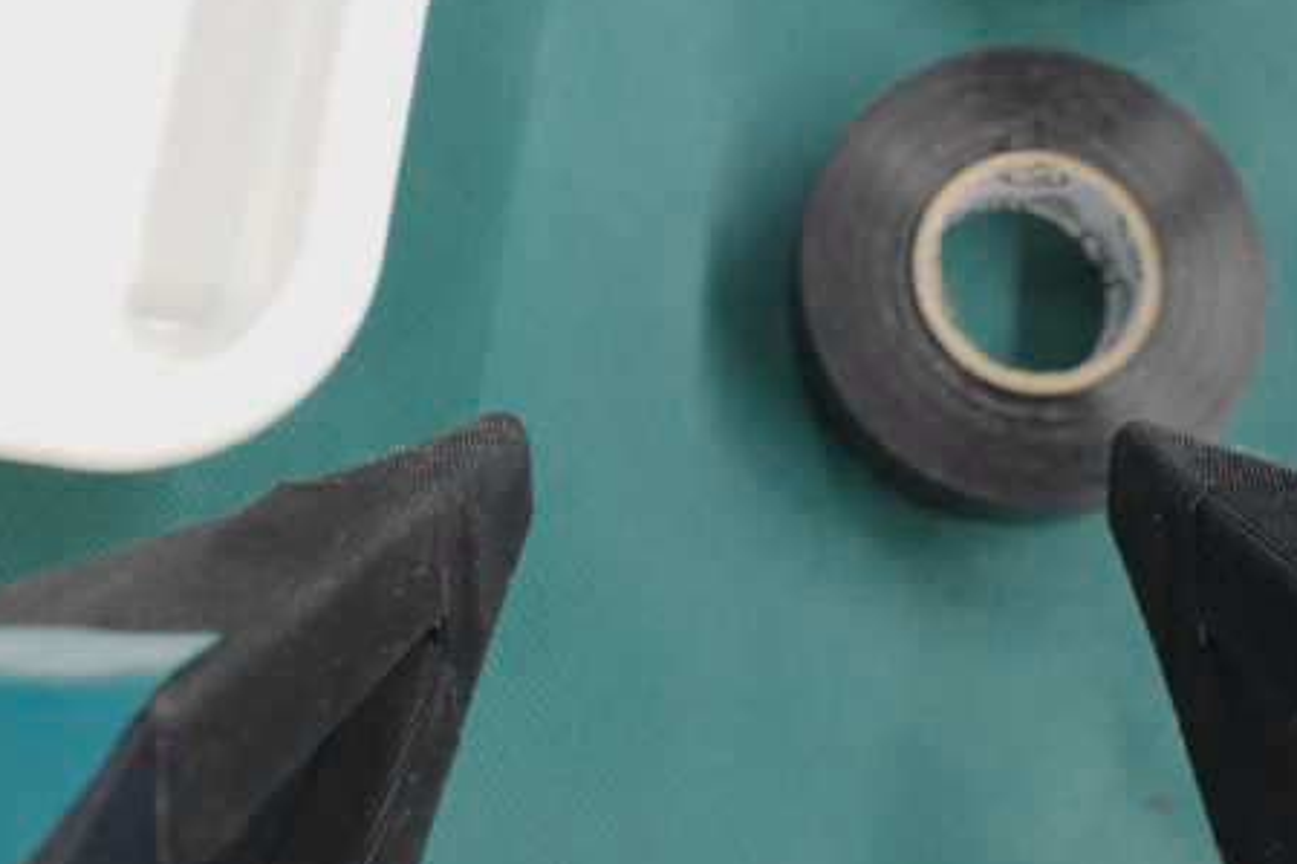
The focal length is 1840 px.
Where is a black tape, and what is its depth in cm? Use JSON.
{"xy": [1035, 446], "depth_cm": 26.4}
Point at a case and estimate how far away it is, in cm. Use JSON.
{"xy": [111, 53], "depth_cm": 27.6}
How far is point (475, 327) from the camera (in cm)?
27.5
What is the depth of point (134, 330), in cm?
26.8
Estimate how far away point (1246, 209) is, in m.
0.276
